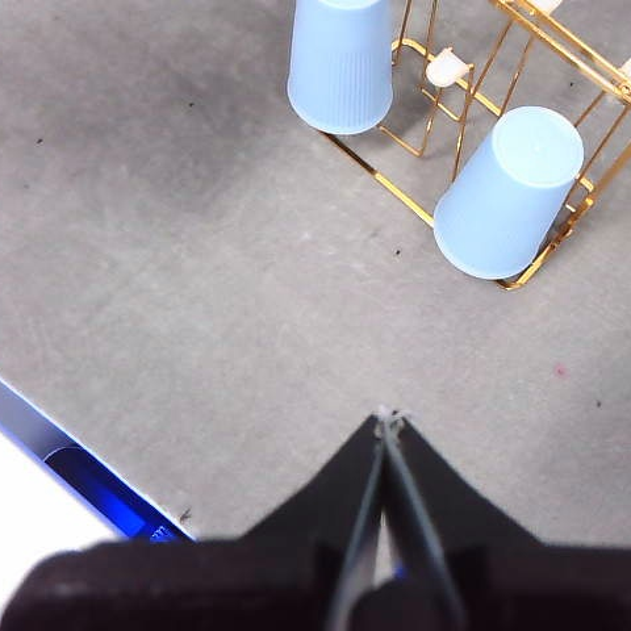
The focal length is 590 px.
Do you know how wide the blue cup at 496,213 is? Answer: 7 cm
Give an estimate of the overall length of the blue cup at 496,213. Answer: 13 cm
